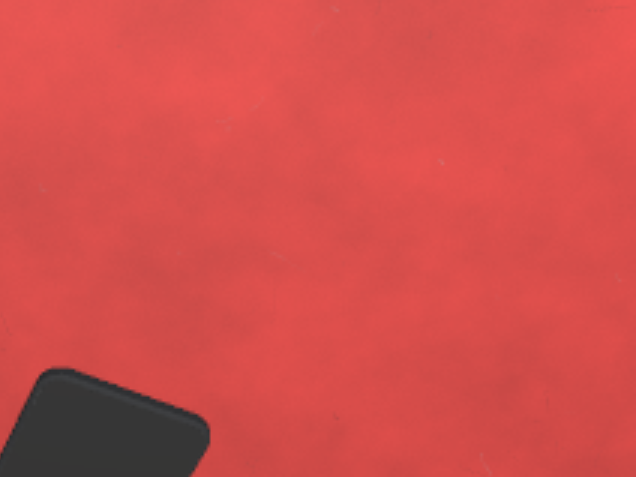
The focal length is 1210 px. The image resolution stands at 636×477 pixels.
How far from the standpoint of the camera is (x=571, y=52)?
42.1 cm

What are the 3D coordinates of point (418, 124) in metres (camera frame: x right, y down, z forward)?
(0.034, -0.039, 0.426)

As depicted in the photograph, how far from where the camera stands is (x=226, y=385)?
0.469 metres

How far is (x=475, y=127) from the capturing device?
42.9cm

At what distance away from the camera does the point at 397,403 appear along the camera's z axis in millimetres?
483

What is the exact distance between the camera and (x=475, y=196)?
1.451 ft

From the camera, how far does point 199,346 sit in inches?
18.07

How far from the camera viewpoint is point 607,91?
42.9 centimetres

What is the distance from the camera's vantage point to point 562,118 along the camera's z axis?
432 millimetres

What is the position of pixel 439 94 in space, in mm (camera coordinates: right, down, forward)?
(41, -48, 422)

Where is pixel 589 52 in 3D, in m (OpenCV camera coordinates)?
(0.090, -0.061, 0.421)

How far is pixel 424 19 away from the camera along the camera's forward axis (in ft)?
1.340
